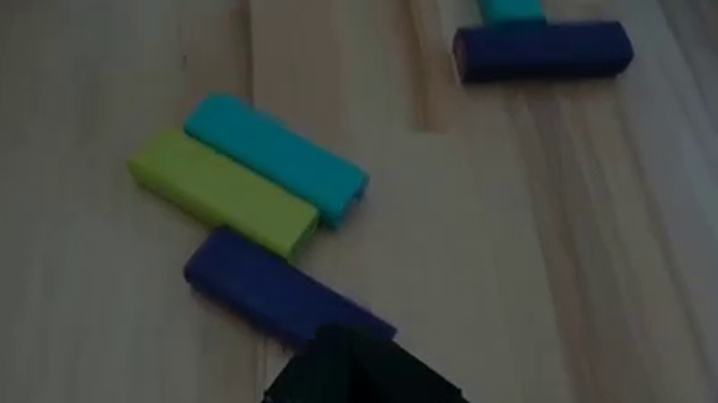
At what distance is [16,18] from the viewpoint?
275mm

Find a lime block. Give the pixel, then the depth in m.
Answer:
[224,194], 0.220 m

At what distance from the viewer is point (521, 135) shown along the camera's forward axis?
0.878 ft

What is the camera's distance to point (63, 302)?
0.204 m

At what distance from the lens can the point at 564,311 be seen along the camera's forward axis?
0.225 meters

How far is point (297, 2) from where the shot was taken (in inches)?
11.73

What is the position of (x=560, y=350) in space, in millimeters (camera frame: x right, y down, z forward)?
(73, 55, 217)

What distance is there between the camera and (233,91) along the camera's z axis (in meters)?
0.264

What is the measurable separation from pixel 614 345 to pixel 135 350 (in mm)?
176

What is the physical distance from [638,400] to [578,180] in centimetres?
9.3

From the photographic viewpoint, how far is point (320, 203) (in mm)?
223

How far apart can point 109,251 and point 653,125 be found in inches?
9.57

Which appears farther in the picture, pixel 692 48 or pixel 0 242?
pixel 692 48

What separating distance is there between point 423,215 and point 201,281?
0.094m

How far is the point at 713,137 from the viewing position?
278 mm

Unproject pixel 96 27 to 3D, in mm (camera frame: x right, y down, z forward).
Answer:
(-129, -85, 276)

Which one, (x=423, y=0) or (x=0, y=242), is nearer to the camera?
(x=0, y=242)

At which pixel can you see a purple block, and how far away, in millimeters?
[283,293], 202 millimeters

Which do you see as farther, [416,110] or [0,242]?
[416,110]

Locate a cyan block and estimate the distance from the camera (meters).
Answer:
(278,155), 0.231 meters
